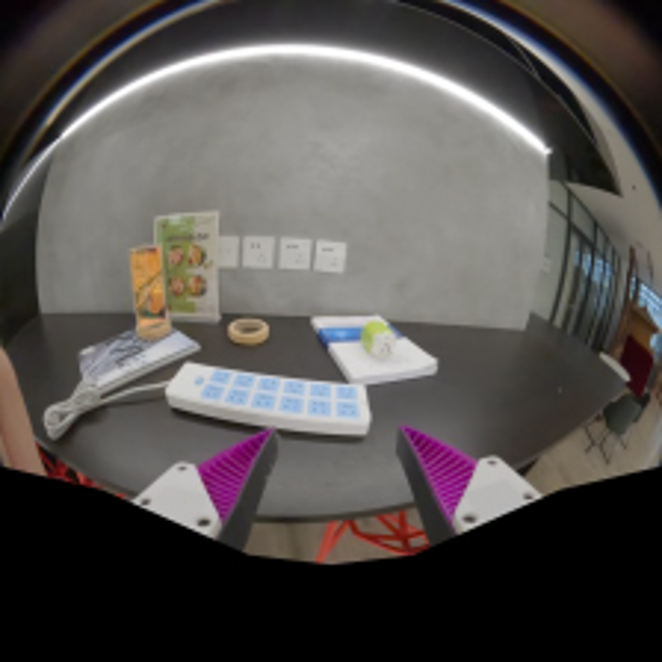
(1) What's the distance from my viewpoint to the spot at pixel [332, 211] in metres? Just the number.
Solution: 0.670
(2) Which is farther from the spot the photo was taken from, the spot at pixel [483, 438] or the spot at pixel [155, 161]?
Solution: spot at pixel [155, 161]
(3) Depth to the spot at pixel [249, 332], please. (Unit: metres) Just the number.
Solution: 0.648
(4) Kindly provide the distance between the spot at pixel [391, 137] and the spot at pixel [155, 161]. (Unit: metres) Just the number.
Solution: 0.726
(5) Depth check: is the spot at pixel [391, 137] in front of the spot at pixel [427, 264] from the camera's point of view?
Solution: yep
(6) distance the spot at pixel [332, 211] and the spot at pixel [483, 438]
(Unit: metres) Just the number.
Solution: 0.658
